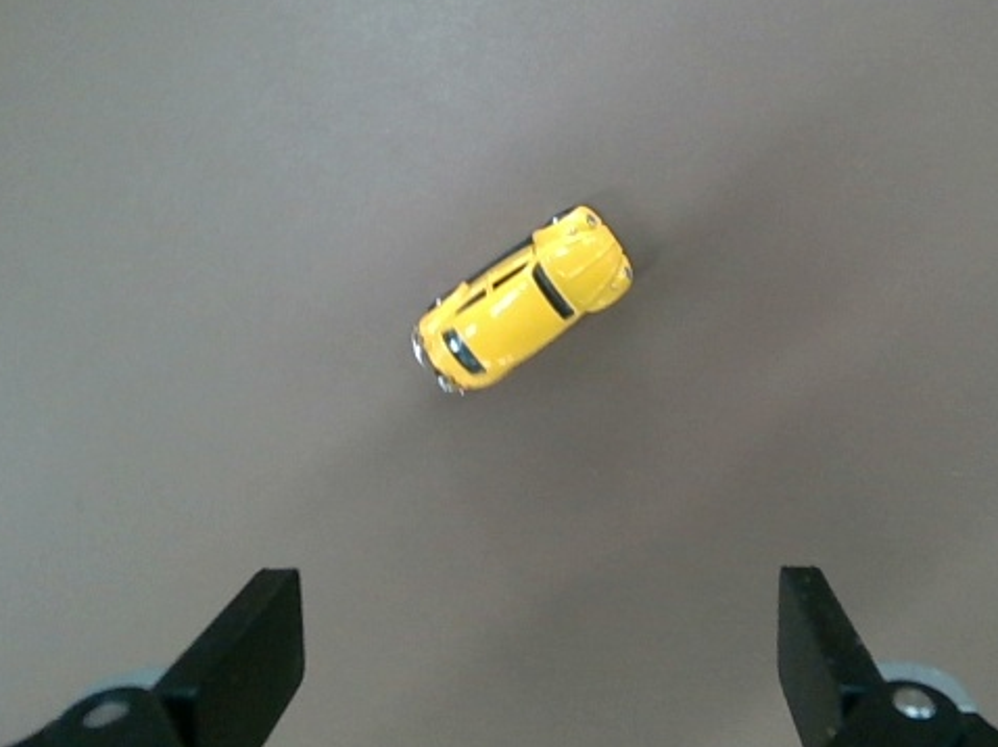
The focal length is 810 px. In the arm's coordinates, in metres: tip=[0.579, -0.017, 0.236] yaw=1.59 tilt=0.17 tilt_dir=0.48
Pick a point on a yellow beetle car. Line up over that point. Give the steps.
Yellow beetle car: pixel (527, 299)
Where the gripper would land: (533, 299)
Gap right in the image: about -0.003 m
Gap up in the image: about 0.000 m
Image right, in the arm's axes = (cos(yaw), sin(yaw)) = (cos(1.59), sin(1.59)) = (-0.019, 1.000)
Image up, in the arm's axes = (-sin(yaw), cos(yaw)) = (-1.000, -0.019)
Move = gap right * image right + gap up * image up = -0.003 * (-0.019, 1.000) + 0.000 * (-1.000, -0.019) = (0.000, -0.003) m
New position = tip + move = (0.579, -0.017) + (0.000, -0.003) = (0.579, -0.020) m
Length of the move = sqrt(0.000^2 + (-0.003)^2) = 0.003 m
Lined up before moving (within 0.02 m)? 0.003 < 0.02, so yes
